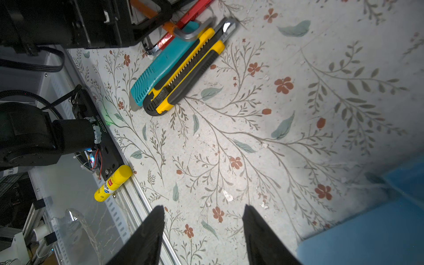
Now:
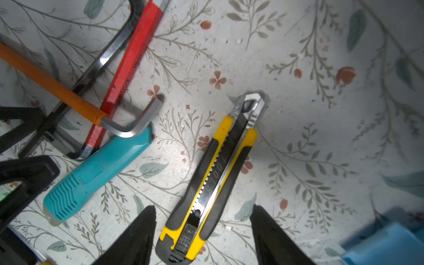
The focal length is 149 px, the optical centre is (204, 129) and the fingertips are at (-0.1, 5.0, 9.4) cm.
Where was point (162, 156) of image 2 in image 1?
[219, 81]
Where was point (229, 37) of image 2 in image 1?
out of view
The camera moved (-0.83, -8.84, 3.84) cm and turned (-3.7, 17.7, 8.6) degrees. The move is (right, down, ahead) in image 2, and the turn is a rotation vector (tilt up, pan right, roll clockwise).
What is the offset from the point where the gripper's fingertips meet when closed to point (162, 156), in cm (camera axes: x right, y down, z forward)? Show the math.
Same point in image 1: (219, 81)
Lens distortion: small
Without the rotation = (219, 81) rotated by (3.7, -17.7, -8.6) degrees = (164, 71)
Parallax in y = 71 - 156 = -85 px
Pixels from centre = 71 - 129 = -58 px
Depth = (focal length * move down - pixels from centre * move ahead) / parallax = (149 * (-8.84) - (-58) * 3.84) / (-85) = (-1317.16 - (-222.72)) / (-85) = -1094.44 / (-85) = 12.9 cm
Right of the camera ~ -3.7 cm
Down from the camera ~ 2.2 cm
Offset = (right, down, depth) - fingertips = (-3.7, 2.2, 12.9) - (-0.1, 5.0, 9.4) = (-3.6, -2.8, 3.5) cm
Between the fingers? no
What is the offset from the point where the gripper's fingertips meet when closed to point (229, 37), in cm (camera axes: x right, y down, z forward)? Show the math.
Same point in image 1: out of view, so can't triangulate
Estimated depth ~ 11.1 cm
Right of the camera ~ 1.9 cm
Down from the camera ~ -6.4 cm
Offset = (right, down, depth) - fingertips = (1.9, -6.4, 11.1) - (-0.1, 5.0, 9.4) = (2.0, -11.4, 1.7) cm
Between the fingers? no
